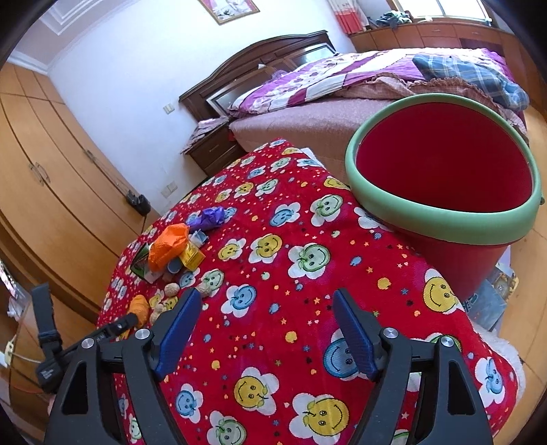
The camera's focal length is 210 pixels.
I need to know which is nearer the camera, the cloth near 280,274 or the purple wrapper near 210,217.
Looks like the cloth.
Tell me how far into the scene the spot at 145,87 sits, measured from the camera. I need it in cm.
Its depth is about 139.5 cm.
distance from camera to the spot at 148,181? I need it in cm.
It's about 181.5 cm away.
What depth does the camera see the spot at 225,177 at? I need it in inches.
Close to 17.0 in.
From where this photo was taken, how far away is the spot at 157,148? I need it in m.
1.728 m or so.
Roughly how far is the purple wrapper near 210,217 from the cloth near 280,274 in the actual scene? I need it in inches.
The distance is about 5.8 in.
